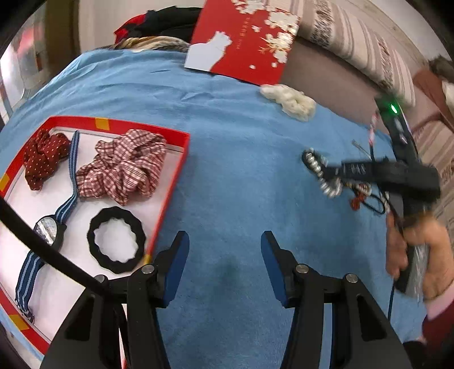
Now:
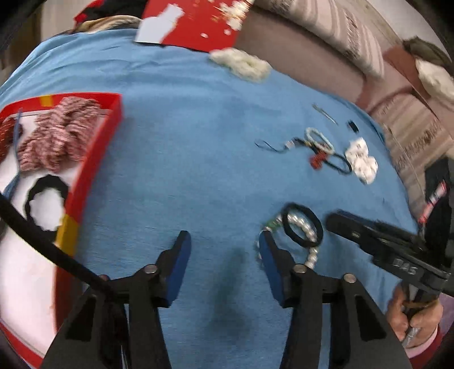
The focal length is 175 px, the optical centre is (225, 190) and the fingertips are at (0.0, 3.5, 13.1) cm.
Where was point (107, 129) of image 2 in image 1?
[180, 168]
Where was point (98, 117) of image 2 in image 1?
[165, 154]
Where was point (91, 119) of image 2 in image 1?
[160, 155]
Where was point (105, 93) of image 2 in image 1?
[173, 130]
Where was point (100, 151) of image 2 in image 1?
[172, 190]
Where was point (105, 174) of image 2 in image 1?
[174, 212]
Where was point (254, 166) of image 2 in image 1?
[306, 209]
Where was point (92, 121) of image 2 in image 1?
[161, 158]
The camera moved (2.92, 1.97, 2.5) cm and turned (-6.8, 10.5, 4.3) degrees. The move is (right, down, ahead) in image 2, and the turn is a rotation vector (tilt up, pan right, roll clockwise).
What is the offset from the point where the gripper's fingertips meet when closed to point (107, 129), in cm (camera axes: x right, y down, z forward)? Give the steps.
In image 1: (180, 168)
Lens distortion: too large to triangulate
Depth: about 12.5 cm
Right of the camera: about -10.7 cm
Down from the camera: about -5.5 cm
From the fingertips = (right, down, depth) - fingertips = (-10.7, -5.5, 12.5) - (0.0, 3.5, 13.1) = (-10.7, -9.0, -0.6) cm
Is that point where the fingertips would close? no
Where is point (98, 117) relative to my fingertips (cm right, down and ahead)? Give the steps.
In image 1: (165, 154)
Lens distortion: too large to triangulate
Depth: about 12.8 cm
Right of the camera: about -12.6 cm
Down from the camera: about -7.2 cm
From the fingertips = (right, down, depth) - fingertips = (-12.6, -7.2, 12.8) - (0.0, 3.5, 13.1) = (-12.6, -10.7, -0.3) cm
Is that point where the fingertips would close? no
